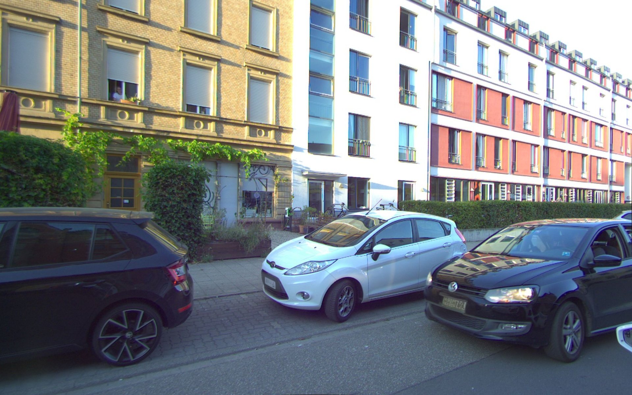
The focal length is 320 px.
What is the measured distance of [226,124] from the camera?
15.1m

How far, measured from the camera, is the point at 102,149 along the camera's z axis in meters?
12.4

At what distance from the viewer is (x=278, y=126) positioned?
53.8 feet

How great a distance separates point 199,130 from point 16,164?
8625 mm

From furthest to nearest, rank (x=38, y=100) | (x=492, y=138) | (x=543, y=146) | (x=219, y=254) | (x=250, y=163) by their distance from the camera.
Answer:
(x=543, y=146)
(x=492, y=138)
(x=250, y=163)
(x=38, y=100)
(x=219, y=254)

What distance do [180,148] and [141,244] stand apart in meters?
11.8

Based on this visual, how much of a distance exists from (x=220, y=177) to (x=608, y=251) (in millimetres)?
13937

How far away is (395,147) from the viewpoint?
2037 cm

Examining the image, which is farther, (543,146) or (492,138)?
(543,146)

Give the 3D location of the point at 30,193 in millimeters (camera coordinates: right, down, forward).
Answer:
(-5592, -127, 6301)

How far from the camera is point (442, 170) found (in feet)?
74.8

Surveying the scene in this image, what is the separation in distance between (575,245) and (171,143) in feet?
45.6

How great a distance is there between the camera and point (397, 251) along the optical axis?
5007 mm

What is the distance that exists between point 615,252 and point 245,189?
14.0m

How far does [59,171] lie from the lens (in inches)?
251

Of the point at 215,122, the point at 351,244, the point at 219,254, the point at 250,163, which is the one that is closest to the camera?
the point at 351,244

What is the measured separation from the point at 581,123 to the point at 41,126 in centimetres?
4448

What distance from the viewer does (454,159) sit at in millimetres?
23638

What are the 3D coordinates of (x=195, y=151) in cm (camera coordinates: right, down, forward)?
(-534, -200, 1400)

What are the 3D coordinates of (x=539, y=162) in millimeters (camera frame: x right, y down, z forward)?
(20787, -3412, 30385)

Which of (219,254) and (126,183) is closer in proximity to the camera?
(219,254)

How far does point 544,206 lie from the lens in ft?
54.5

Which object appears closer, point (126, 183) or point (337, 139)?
point (126, 183)
